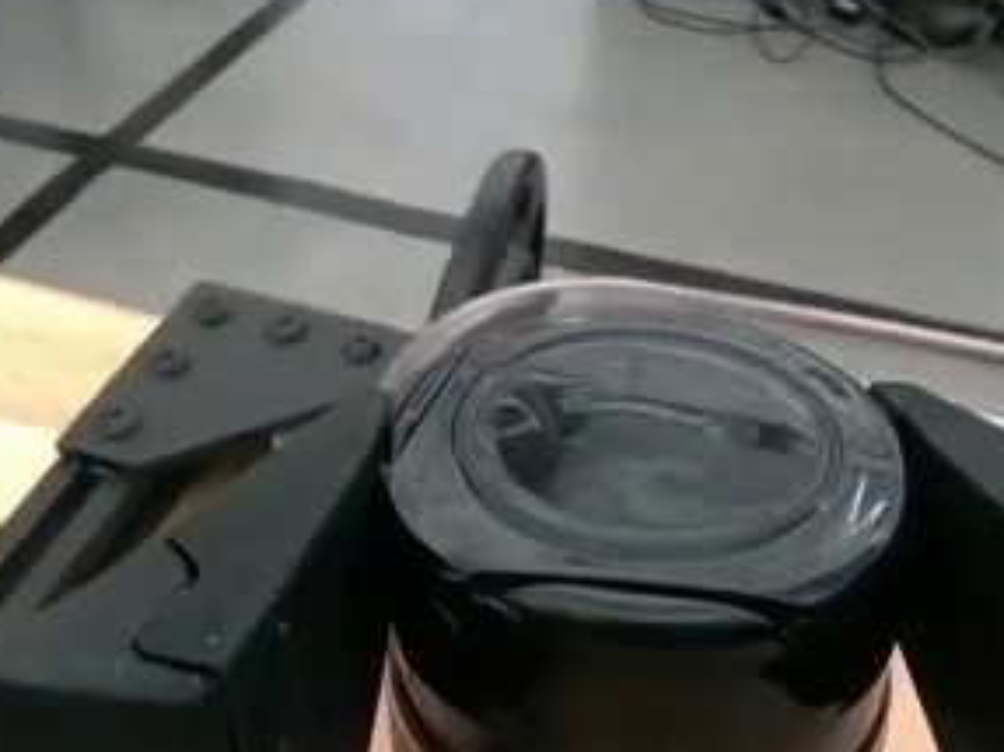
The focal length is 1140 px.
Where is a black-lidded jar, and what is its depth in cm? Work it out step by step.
Location: (641, 463)
Edge pixels: (401, 580), (891, 575)
Apparent size = √((891 − 401)² + (580 − 575)²) = 490 px
True size ≈ 3.7 cm
Depth = focal length × true size / apparent size = 1140 × 3.7 / 490 = 8.6 cm
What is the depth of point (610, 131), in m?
2.031
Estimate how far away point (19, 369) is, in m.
0.292
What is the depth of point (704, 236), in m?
1.782
